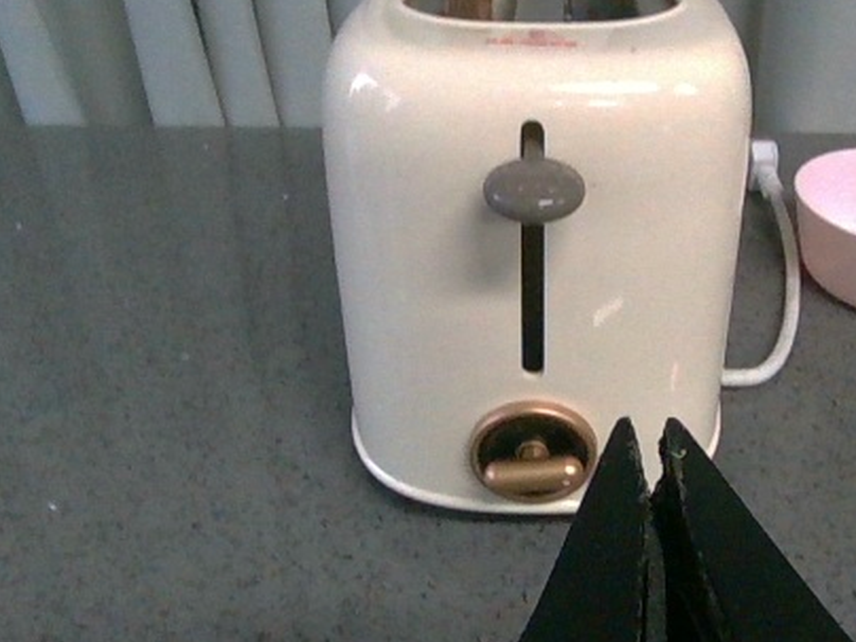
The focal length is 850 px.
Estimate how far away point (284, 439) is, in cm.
32.5
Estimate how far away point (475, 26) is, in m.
0.236
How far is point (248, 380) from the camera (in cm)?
35.8
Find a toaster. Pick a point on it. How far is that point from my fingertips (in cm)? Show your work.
Where the fingertips would meet: at (640, 407), depth ≈ 10.2 cm
Toaster: at (535, 172), depth ≈ 20.0 cm
Ahead = object depth - fingertip depth = 20.0 - 10.2 = 9.8 cm
Right of the fingertips ≈ -1.5 cm
Down from the fingertips ≈ -3.8 cm
Total distance = √(ahead² + right² + down²) = √(9.8² + (-1.5)² + (-3.8)²) = 10.6 cm
